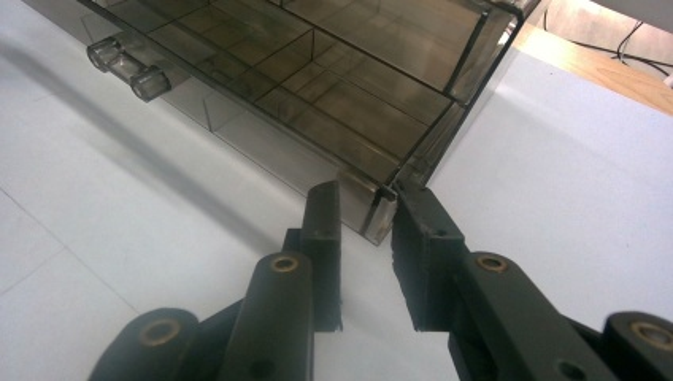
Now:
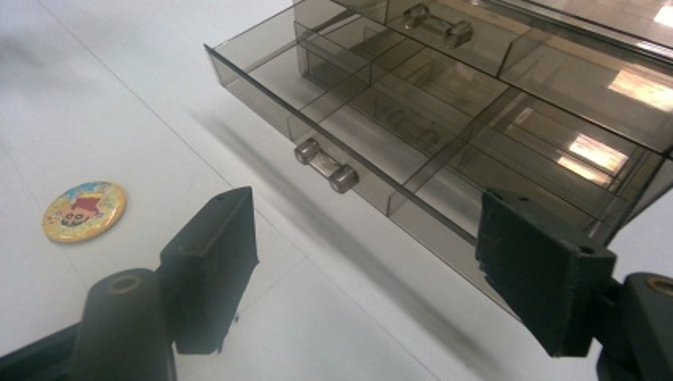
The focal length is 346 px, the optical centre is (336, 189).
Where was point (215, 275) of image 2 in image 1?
on the gripper
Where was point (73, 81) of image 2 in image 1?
out of view
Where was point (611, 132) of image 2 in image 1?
[397, 70]
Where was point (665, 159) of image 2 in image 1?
[447, 99]
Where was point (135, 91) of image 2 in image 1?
out of view
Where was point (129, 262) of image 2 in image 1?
out of view
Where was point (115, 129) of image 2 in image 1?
out of view
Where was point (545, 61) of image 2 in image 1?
out of view
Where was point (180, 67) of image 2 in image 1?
out of view
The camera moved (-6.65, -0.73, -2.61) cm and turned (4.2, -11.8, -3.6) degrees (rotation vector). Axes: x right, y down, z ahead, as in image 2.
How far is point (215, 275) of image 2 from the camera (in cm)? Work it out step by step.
Same point in image 1: it moves with the camera, so can't triangulate
Depth ≈ 7.1 cm
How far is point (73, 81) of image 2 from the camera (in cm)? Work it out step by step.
Same point in image 1: out of view, so can't triangulate
Depth ≈ 28.8 cm
